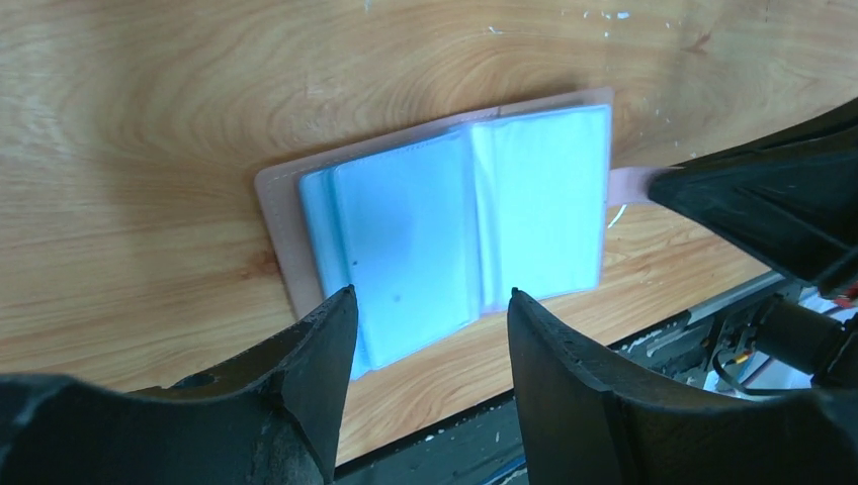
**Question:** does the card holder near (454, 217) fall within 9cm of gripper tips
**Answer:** Yes.

